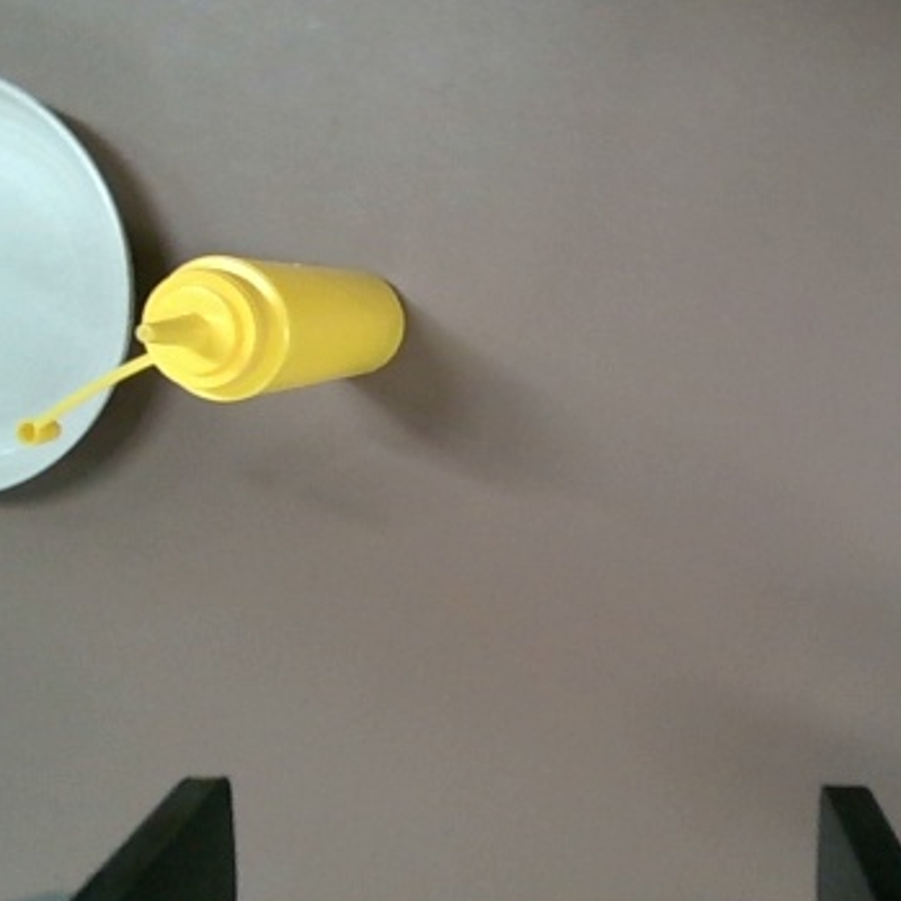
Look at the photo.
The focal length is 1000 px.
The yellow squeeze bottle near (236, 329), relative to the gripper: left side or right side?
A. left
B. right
A

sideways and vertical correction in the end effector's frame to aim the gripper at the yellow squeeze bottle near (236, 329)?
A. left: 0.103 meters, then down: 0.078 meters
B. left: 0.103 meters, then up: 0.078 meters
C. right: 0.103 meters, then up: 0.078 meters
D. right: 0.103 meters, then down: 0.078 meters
B

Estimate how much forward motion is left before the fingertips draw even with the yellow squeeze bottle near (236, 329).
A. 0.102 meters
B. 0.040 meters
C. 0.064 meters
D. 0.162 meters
D

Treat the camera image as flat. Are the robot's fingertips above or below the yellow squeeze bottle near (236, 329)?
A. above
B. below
B

